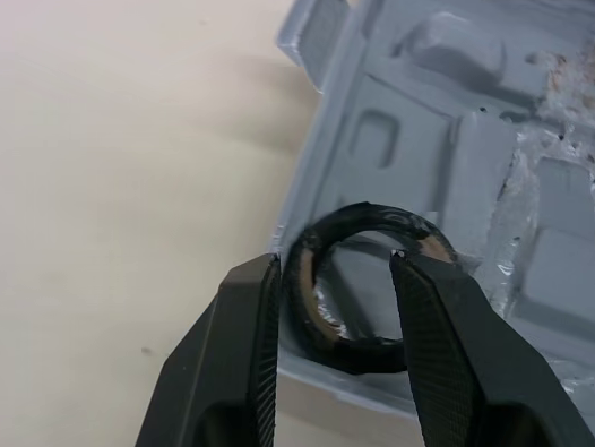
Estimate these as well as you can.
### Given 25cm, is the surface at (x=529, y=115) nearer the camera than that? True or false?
true

